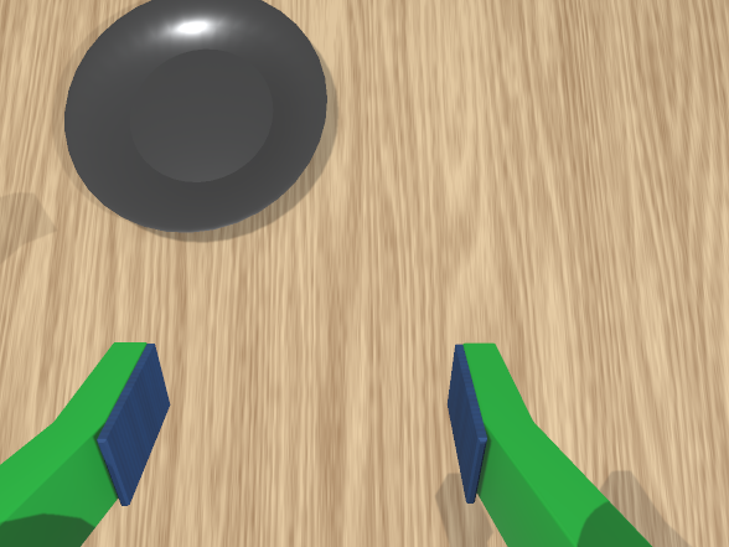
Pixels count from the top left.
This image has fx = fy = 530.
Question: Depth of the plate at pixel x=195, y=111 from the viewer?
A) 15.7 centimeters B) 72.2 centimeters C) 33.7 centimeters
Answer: C

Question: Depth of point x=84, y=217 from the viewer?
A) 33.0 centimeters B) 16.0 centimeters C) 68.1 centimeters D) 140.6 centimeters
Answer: A

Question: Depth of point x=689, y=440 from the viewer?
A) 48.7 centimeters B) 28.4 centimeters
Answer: B

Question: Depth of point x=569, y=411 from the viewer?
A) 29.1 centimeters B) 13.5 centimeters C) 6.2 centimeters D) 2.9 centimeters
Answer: A

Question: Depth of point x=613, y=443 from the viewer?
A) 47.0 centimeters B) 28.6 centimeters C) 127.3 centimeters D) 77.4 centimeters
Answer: B

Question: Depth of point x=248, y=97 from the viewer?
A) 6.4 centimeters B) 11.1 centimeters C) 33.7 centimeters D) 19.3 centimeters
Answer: C

